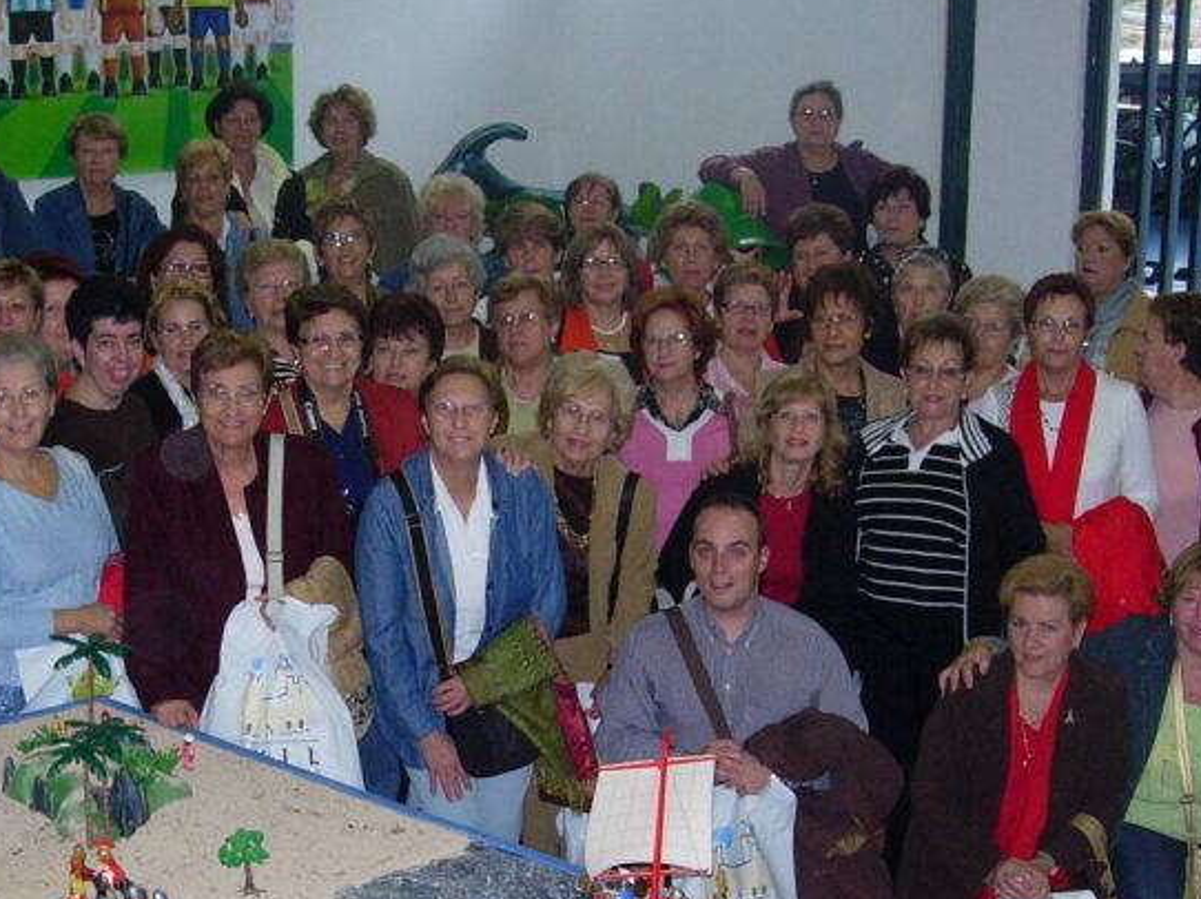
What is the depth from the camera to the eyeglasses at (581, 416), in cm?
498.9
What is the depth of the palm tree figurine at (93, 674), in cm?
463.7
